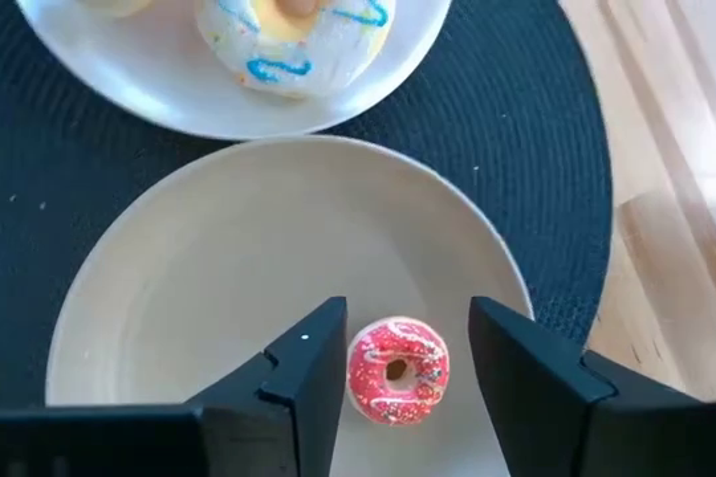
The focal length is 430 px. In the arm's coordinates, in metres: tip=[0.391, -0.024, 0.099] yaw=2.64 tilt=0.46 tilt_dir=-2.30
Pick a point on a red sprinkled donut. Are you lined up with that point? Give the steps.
Red sprinkled donut: at (398, 357)
Where the gripper would land: (373, 295)
Gap right in the image ≈ 0.010 m
Gap up in the image ≈ -0.028 m
Image right, in the arm's axes = (cos(yaw), sin(yaw)) = (cos(2.64), sin(2.64)) = (-0.877, 0.481)
Image up, in the arm's axes = (-sin(yaw), cos(yaw)) = (-0.481, -0.877)
Move = gap right * image right + gap up * image up = 0.010 * (-0.877, 0.481) + (-0.028) * (-0.481, -0.877) = (0.005, 0.029) m
Target = tip + move = (0.391, -0.024) + (0.005, 0.029) = (0.396, 0.005) m
Distance to move = sqrt(0.005^2 + 0.029^2) = 0.029 m
Lined up (within 0.02 m)? 0.029 >= 0.02, so no
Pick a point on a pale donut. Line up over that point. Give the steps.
Pale donut: at (292, 54)
Where the gripper would land: (373, 295)
Gap right in the image ≈ -0.039 m
Gap up in the image ≈ 0.101 m
Image right, in the arm's axes = (cos(yaw), sin(yaw)) = (cos(2.64), sin(2.64)) = (-0.877, 0.481)
Image up, in the arm's axes = (-sin(yaw), cos(yaw)) = (-0.481, -0.877)
Move = gap right * image right + gap up * image up = -0.039 * (-0.877, 0.481) + 0.101 * (-0.481, -0.877) = (-0.014, -0.107) m
Target = tip + move = (0.391, -0.024) + (-0.014, -0.107) = (0.377, -0.131) m
Distance to move = sqrt((-0.014)^2 + (-0.107)^2) = 0.108 m
Lined up to begin with (within 0.02 m)? 0.108 >= 0.02, so no
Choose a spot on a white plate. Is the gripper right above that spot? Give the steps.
White plate: at (142, 58)
Where the gripper would land: (373, 295)
Gap right in the image ≈ -0.108 m
Gap up in the image ≈ 0.105 m
Image right, in the arm's axes = (cos(yaw), sin(yaw)) = (cos(2.64), sin(2.64)) = (-0.877, 0.481)
Image up, in the arm's axes = (-sin(yaw), cos(yaw)) = (-0.481, -0.877)
Move = gap right * image right + gap up * image up = -0.108 * (-0.877, 0.481) + 0.105 * (-0.481, -0.877) = (0.044, -0.144) m
Target = tip + move = (0.391, -0.024) + (0.044, -0.144) = (0.435, -0.168) m
Distance to move = sqrt(0.044^2 + (-0.144)^2) = 0.151 m
Lined up (within 0.02 m)? 0.151 >= 0.02, so no
